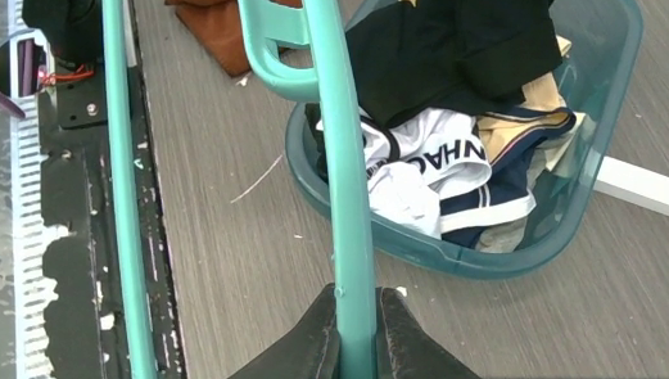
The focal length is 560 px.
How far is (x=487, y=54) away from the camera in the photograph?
1.488ft

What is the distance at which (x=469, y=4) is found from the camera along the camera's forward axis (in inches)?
18.05

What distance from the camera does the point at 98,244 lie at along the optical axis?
0.507m

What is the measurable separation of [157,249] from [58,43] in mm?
223

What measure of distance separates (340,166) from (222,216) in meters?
0.427

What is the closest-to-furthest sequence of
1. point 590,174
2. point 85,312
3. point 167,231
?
point 590,174 → point 85,312 → point 167,231

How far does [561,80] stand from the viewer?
587mm

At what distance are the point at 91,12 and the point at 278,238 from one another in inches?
10.86

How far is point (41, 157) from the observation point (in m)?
0.553

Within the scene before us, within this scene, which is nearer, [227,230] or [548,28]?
[548,28]

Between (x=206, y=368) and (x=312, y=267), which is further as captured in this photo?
(x=312, y=267)

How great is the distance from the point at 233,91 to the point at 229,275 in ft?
0.671

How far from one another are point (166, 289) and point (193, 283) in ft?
0.076

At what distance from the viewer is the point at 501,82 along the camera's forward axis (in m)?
0.457

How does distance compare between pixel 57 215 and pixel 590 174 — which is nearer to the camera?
pixel 590 174

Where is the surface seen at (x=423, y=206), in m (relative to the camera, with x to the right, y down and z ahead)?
(0.071, 0.014, 0.440)

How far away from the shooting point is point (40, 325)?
471 millimetres

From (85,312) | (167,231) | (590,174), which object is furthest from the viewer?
(167,231)

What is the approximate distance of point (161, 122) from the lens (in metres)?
0.576

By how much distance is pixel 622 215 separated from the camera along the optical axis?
1.686 ft

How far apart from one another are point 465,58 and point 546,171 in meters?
0.139

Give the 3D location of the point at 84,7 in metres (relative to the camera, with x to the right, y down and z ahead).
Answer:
(-0.225, -0.164, 0.528)

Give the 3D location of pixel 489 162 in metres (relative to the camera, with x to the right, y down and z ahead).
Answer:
(0.133, -0.023, 0.470)
